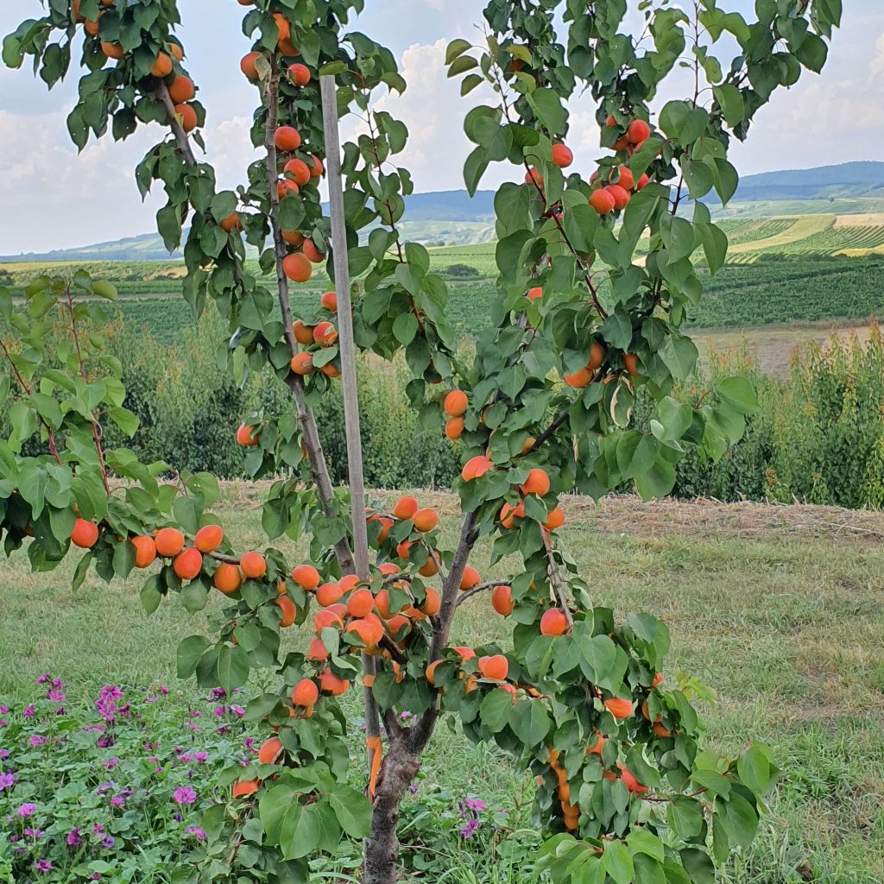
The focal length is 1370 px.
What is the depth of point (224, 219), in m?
2.43
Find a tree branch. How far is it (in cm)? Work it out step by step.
Position in the image: (289, 332)
Opposite edges: (271, 53), (345, 573)
Apparent span = √((345 - 271)² + (573 - 53)²) = 525 px
Actual span ≈ 98.1 cm
Depth = focal length × actual span / apparent span = 1370 × 98.1 / 525 = 256.0 cm
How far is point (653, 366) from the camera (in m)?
2.11
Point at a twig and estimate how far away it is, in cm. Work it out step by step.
Position in the image: (556, 578)
Opposite edges: (542, 528), (571, 628)
Apparent span = √((571 - 542)² + (628 - 528)²) = 104 px
Actual span ≈ 16.6 cm
Depth = focal length × actual span / apparent span = 1370 × 16.6 / 104 = 218.7 cm
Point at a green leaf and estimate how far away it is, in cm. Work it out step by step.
Position in the image: (757, 769)
Opposite edges: (752, 743), (762, 797)
Apparent span = √((762 - 752)² + (797 - 743)²) = 55 px
Actual span ≈ 8.4 cm
Depth = focal length × actual span / apparent span = 1370 × 8.4 / 55 = 209.2 cm
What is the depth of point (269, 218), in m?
2.52
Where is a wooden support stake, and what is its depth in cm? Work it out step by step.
Position in the image: (351, 372)
Opposite edges: (325, 75), (372, 765)
Apparent span = √((372 - 325)² + (765 - 75)²) = 692 px
Actual span ≈ 120.1 cm
Depth = focal length × actual span / apparent span = 1370 × 120.1 / 692 = 237.8 cm
